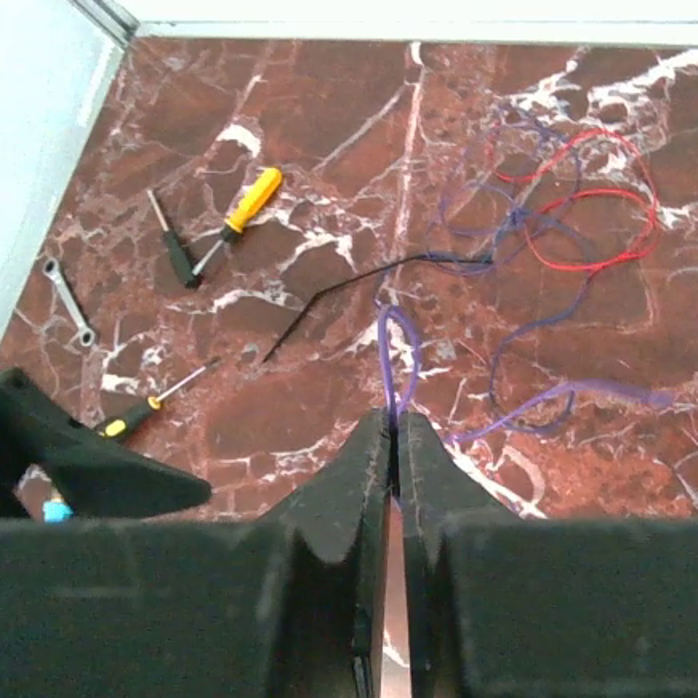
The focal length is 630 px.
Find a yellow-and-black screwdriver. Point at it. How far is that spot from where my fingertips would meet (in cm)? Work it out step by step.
Where the fingertips would meet: pixel (377, 420), depth ~ 14.9 cm
Yellow-and-black screwdriver: pixel (266, 183), depth ~ 61.7 cm
Forward = object depth - fingertip depth = 61.7 - 14.9 = 46.8 cm
Right of the fingertips ~ -12.7 cm
Down from the fingertips ~ -17.6 cm
Total distance = sqrt(forward**2 + right**2 + down**2) = sqrt(46.8**2 + (-12.7)**2 + (-17.6)**2) = 51.6 cm
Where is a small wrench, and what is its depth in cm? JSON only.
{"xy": [85, 335], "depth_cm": 67.3}
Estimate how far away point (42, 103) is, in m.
0.755
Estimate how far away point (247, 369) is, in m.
0.585
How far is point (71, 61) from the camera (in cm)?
77.5
